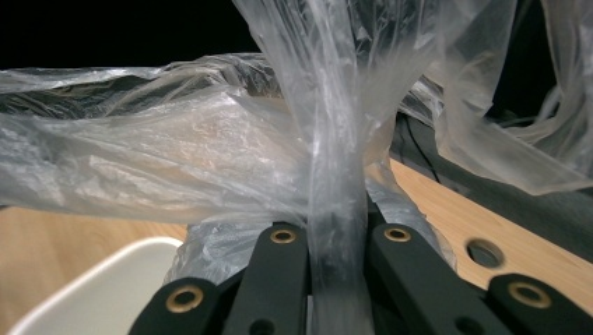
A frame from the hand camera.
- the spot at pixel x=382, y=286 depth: 3 inches
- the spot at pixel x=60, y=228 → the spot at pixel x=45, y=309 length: 5 inches
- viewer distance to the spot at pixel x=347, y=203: 3 inches
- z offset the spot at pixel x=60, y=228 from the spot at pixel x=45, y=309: 4 inches
